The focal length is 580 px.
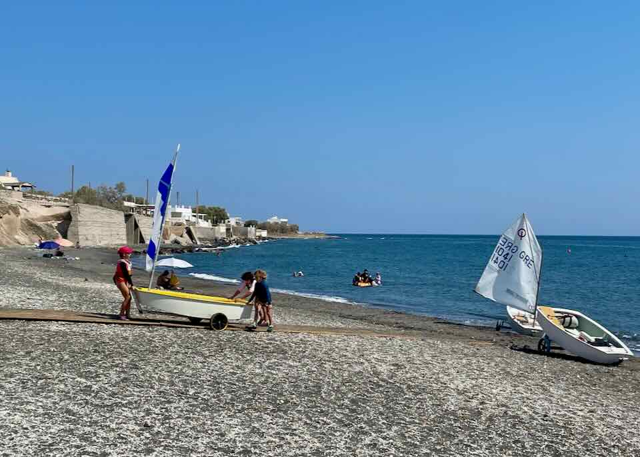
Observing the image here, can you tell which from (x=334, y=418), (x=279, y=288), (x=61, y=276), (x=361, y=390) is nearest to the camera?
(x=334, y=418)

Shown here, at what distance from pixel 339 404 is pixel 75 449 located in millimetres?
4647

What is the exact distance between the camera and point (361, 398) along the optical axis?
1107 cm

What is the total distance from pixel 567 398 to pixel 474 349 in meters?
5.32

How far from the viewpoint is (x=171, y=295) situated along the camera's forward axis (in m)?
15.8

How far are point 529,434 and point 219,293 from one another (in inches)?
1054

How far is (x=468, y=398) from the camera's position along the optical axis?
38.5ft

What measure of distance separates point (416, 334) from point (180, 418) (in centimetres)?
1422

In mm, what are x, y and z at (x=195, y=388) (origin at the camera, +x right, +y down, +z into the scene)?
(-2268, 2913, 10617)

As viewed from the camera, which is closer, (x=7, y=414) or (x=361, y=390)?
(x=7, y=414)

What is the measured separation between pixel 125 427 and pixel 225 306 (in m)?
7.94

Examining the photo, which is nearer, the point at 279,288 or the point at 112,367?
the point at 112,367

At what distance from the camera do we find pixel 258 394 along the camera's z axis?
10609 millimetres

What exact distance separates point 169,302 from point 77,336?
8.82ft

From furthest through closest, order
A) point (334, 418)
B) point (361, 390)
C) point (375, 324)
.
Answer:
1. point (375, 324)
2. point (361, 390)
3. point (334, 418)

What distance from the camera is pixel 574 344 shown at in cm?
1839

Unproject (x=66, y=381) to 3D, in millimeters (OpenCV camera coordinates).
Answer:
(-4444, 2680, 10195)

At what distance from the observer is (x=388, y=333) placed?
792 inches

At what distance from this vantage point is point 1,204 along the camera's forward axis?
67.9 meters

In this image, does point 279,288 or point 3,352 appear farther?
point 279,288

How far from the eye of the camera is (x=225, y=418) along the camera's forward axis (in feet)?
30.3

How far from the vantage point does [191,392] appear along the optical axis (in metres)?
10.4

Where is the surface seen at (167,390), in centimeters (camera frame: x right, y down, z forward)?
(-269, 287, 1028)
